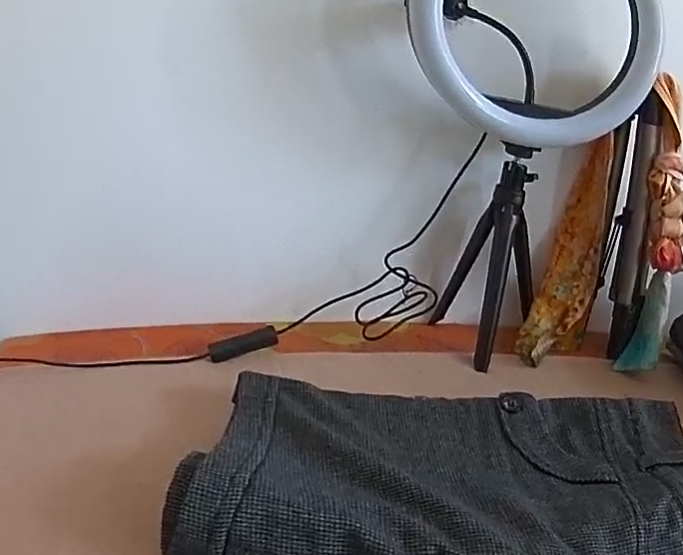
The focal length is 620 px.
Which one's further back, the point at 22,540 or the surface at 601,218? The surface at 601,218.
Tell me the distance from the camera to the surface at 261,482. 34.2 cm.
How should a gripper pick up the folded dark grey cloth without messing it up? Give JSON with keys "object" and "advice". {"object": "folded dark grey garment", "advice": "Grip through all the folded layers, lift slowly and keep it level so it stays folded."}
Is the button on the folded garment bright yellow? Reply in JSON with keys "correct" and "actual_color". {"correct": false, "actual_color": "dark"}
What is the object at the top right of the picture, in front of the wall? It is a white ring light on a stand.
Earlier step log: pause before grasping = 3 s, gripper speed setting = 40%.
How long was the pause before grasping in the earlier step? 3 s
